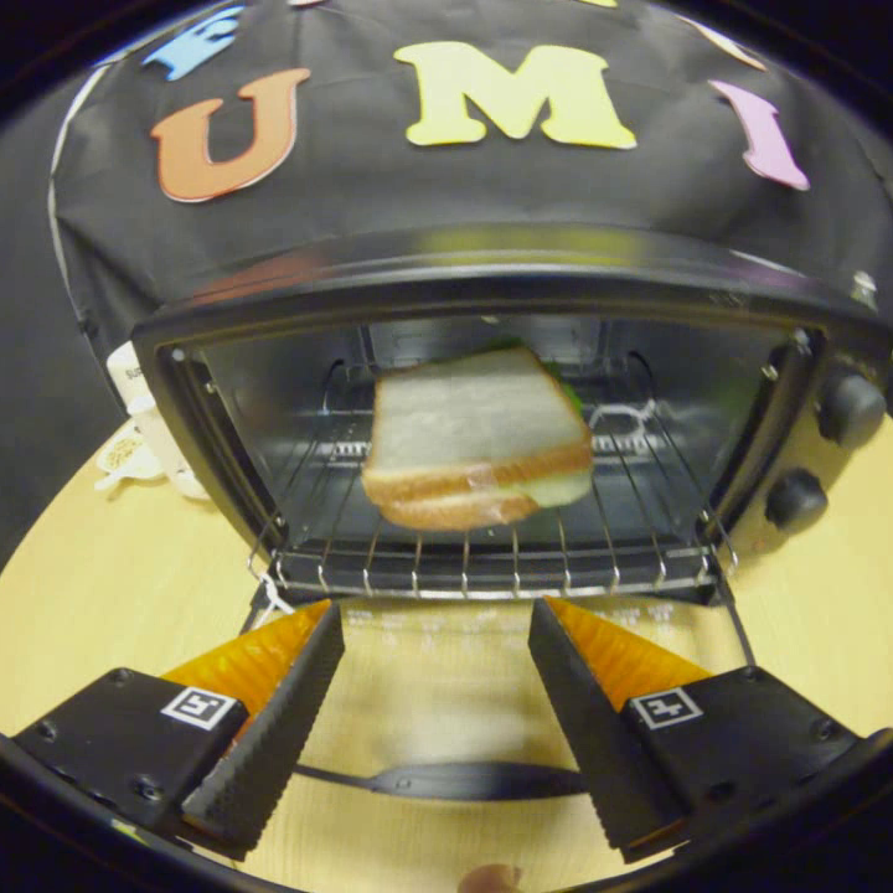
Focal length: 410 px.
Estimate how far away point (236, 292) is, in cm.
12.2
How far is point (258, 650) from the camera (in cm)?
10.4
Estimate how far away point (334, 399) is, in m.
0.312
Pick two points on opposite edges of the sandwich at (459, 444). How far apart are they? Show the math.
True size ≈ 10.4 cm
Opposite edges: (365, 465), (582, 418)
Size in pixels = √((582 - 365)² + (465 - 418)²) = 222 px
